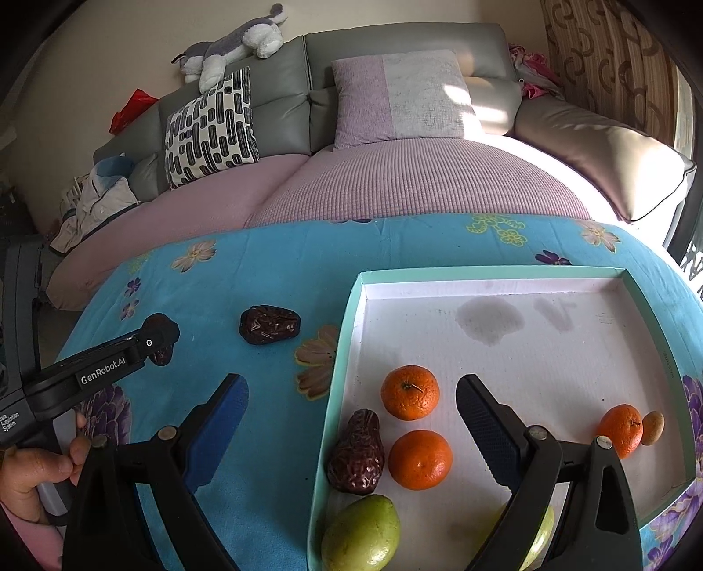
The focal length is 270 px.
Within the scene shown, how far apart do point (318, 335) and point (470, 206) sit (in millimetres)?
296

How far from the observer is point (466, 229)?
0.295 m

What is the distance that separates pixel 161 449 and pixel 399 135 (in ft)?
2.380

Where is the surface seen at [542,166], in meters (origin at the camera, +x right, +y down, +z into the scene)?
(0.390, -0.276, 0.391)

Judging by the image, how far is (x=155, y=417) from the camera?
7.39 inches

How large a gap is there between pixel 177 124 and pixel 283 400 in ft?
3.415

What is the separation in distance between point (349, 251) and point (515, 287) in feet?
0.588

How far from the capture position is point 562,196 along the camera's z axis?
33.2cm

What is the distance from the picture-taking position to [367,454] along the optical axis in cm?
12.6

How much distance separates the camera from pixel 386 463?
14.4cm

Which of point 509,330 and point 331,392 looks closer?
point 331,392

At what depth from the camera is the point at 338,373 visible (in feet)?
0.560

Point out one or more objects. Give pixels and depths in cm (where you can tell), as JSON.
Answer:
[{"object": "small brown fruit", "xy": [653, 427]}, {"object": "green fruit", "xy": [361, 533], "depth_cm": 9.3}]

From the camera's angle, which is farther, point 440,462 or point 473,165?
point 473,165

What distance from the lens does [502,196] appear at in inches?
13.80

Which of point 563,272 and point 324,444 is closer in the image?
point 324,444

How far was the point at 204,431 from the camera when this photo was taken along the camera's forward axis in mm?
70

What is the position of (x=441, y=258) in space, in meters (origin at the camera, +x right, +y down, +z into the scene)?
(0.094, -0.045, 0.264)
